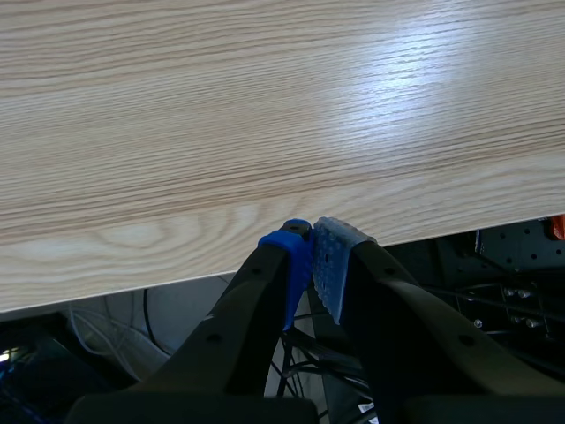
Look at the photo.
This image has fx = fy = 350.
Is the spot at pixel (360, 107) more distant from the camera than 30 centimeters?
no
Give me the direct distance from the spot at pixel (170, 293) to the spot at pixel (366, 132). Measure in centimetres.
81.5 centimeters
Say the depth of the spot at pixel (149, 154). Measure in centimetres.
19.5 centimeters
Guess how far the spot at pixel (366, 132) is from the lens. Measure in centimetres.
19.7 centimeters
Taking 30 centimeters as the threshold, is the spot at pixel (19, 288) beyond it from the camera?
no
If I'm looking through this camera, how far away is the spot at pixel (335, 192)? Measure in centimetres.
19.2 centimeters
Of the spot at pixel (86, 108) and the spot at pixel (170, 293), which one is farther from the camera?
the spot at pixel (170, 293)
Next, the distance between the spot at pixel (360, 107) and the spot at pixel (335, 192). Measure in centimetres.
5.3 centimeters
